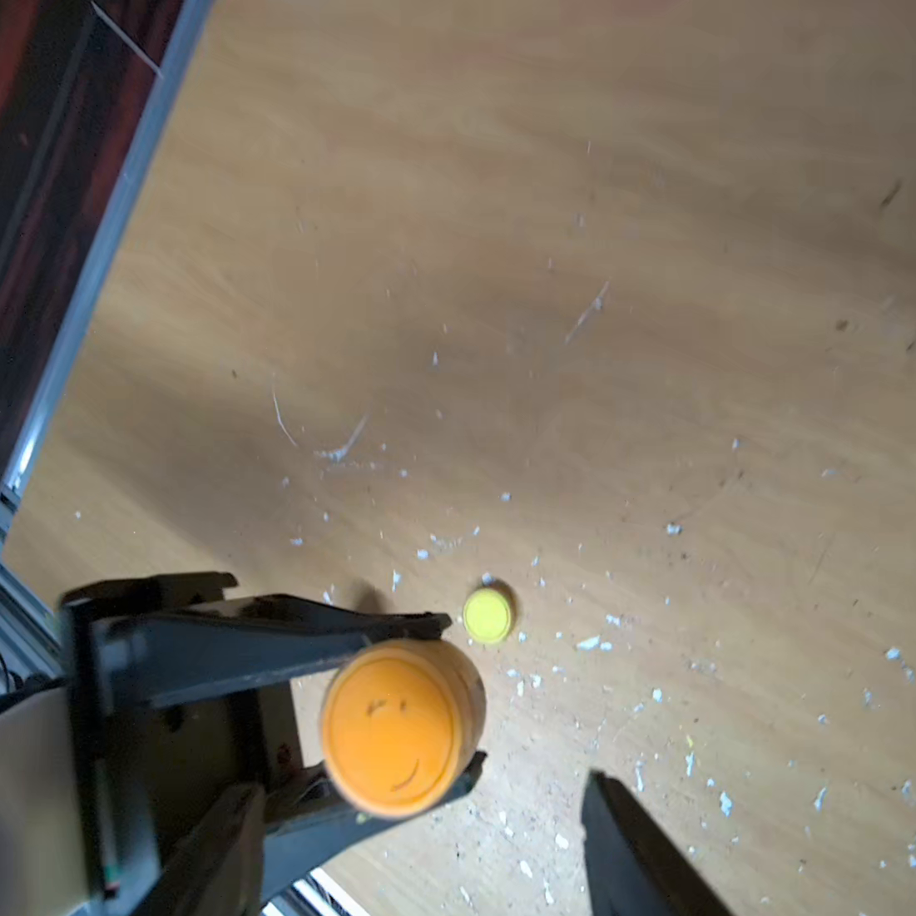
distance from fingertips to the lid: 2.4 centimetres
